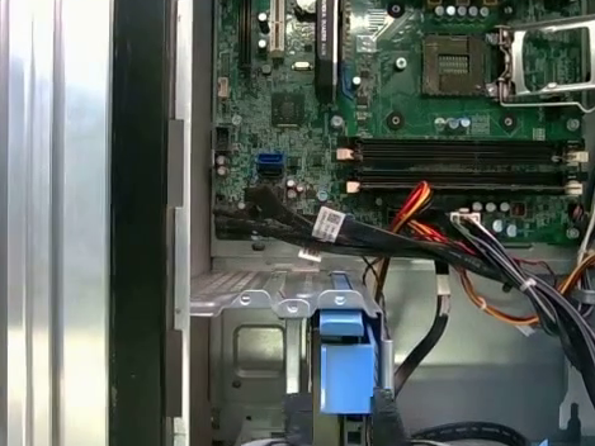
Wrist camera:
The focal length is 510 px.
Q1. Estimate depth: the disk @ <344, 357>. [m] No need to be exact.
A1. approximately 0.19m

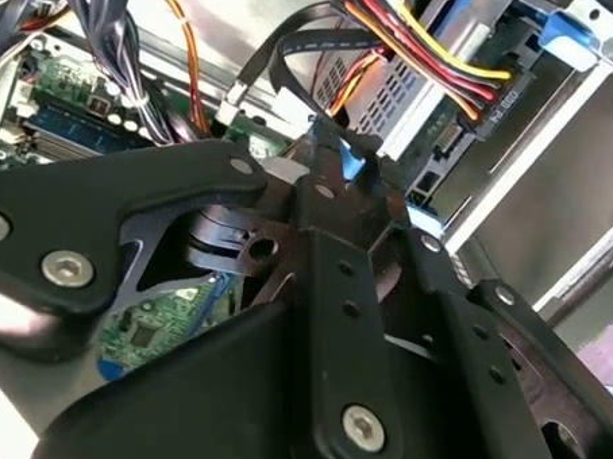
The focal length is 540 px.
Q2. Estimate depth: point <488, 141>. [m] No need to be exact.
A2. approximately 0.18m

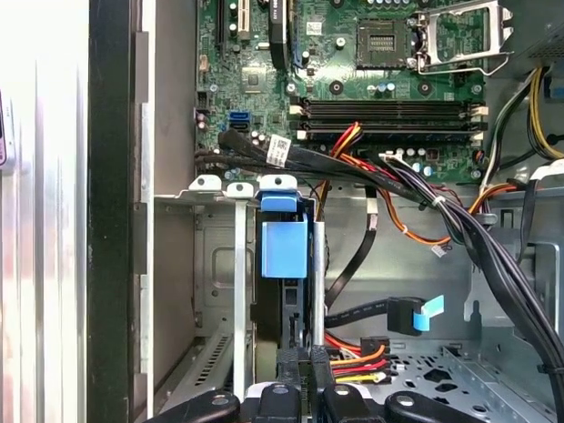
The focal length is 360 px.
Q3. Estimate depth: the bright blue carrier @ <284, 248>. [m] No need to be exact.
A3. approximately 0.17m

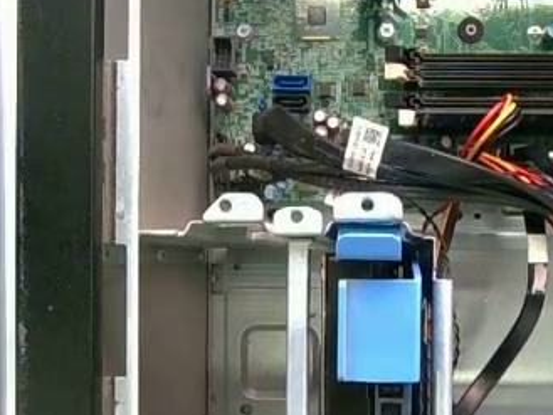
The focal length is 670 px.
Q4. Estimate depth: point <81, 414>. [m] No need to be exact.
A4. approximately 0.16m

